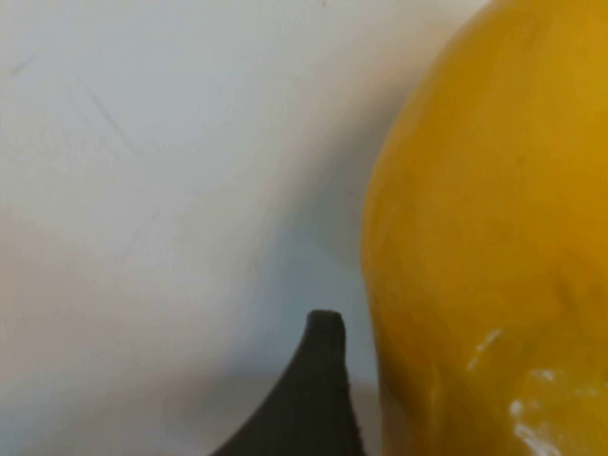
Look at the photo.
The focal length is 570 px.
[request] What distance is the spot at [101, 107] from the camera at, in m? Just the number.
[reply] 0.131
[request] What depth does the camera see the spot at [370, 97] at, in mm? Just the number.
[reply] 122
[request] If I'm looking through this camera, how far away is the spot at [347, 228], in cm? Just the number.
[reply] 13.0
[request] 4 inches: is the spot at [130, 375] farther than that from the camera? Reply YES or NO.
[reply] YES
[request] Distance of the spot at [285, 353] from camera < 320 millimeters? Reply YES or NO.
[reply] YES
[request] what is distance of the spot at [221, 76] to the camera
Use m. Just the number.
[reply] 0.125
